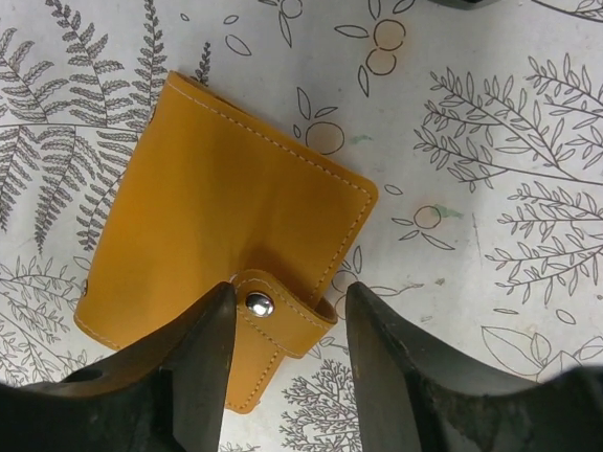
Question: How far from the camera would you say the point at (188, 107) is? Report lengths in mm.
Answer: roughly 150 mm

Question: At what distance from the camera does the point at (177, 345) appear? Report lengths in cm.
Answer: roughly 8.9 cm

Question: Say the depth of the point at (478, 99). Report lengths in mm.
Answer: roughly 139 mm

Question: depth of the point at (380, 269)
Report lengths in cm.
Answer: roughly 15.9 cm

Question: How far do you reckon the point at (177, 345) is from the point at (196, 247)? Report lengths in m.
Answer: roughly 0.072 m

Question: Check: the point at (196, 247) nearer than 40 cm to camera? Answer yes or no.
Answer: yes

